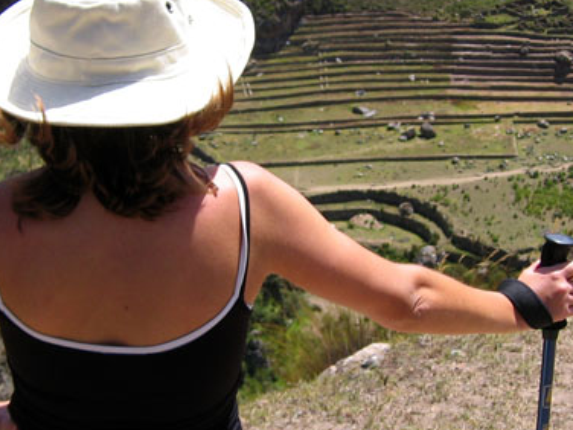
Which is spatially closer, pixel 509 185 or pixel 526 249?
pixel 526 249

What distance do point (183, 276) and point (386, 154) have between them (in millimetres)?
40265

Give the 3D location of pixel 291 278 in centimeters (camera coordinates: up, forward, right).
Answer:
(-11, 165, 1)

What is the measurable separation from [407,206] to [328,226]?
33564 mm

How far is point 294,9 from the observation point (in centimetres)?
5692

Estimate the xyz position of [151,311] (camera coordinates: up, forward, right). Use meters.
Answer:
(-0.15, 1.50, -0.21)

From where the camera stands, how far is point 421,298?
67.2 inches

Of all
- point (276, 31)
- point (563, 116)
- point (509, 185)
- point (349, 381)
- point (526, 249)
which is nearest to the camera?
point (349, 381)

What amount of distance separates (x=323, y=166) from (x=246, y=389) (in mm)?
34251

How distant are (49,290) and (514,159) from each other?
39686 millimetres

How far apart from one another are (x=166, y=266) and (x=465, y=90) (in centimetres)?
4736

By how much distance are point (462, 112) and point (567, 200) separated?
13.4m

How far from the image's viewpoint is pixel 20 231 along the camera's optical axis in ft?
4.90

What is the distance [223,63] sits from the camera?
5.12 feet

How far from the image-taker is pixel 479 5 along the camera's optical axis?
56.1 meters

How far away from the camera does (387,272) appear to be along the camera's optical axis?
1.67 metres

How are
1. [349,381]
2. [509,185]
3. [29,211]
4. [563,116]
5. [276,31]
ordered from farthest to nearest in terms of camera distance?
[276,31]
[563,116]
[509,185]
[349,381]
[29,211]

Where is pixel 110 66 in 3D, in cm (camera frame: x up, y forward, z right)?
(23, 145, -27)

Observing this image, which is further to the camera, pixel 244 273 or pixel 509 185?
pixel 509 185

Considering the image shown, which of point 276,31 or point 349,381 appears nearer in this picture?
point 349,381

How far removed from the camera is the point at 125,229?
1486 millimetres

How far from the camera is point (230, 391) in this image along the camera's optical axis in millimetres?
1640

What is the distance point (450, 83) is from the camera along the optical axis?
4811 cm
